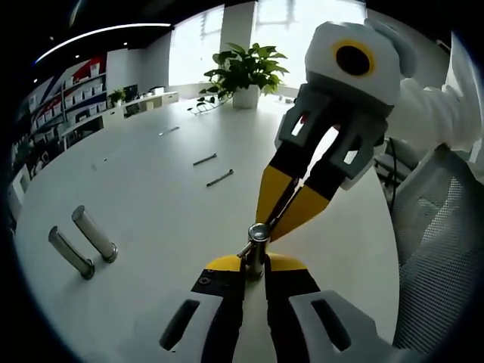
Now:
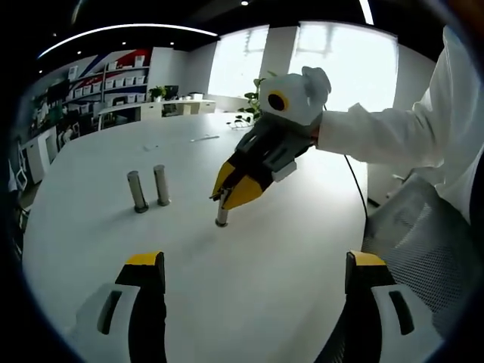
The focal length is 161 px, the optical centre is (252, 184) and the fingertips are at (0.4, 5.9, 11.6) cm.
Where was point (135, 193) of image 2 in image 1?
[67, 254]
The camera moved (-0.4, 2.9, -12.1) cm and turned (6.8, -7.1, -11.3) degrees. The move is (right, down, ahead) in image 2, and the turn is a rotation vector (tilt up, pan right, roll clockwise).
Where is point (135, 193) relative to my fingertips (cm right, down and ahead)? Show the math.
Match in image 1: (67, 254)
Lens distortion: too large to triangulate
Estimated depth ~ 19.5 cm
Right of the camera ~ -17.5 cm
Down from the camera ~ 1.2 cm
From the fingertips = (right, down, depth) - fingertips = (-17.5, 1.2, 19.5) - (0.4, 5.9, 11.6) = (-17.9, -4.7, 7.9) cm
Would the fingertips close on that exact spot? no
